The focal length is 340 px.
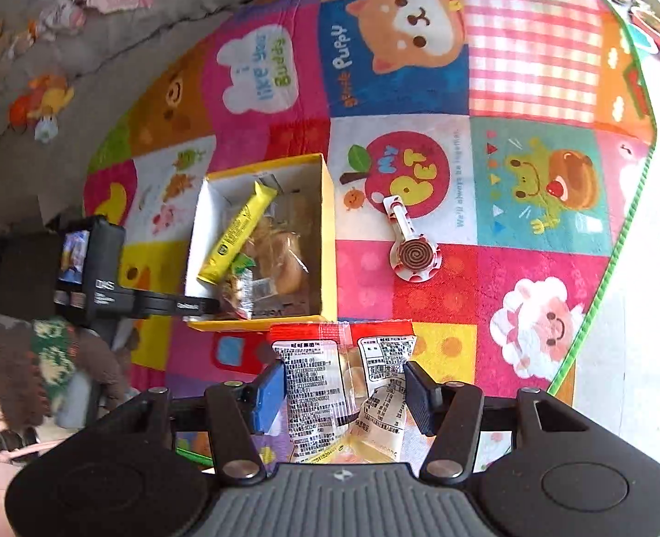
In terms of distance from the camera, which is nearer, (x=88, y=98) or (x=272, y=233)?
(x=272, y=233)

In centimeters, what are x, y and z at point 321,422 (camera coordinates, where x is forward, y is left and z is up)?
(12.5, 0.4, -6.0)

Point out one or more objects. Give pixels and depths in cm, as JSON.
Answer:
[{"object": "snack packet", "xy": [343, 391], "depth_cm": 12.8}, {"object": "play mat", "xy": [523, 270], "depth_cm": 36.3}, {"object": "lollipop", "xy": [415, 252], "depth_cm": 39.0}]

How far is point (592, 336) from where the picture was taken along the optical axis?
32.0 centimetres

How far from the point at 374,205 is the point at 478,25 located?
0.281m

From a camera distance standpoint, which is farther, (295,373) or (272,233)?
(272,233)

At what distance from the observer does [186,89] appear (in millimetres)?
479

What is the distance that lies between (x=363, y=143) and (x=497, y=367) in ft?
1.102

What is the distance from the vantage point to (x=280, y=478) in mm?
53

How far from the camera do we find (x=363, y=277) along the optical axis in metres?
0.408

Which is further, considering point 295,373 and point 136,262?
point 136,262

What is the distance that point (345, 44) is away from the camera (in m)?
0.390

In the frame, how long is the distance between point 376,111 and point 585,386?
45.2cm

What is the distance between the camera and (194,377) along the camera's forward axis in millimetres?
417

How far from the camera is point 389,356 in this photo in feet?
0.431

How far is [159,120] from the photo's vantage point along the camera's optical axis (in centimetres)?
51.6

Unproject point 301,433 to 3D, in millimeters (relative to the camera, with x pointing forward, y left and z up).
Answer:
(124, 12, -64)

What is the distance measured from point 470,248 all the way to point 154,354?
0.447 m
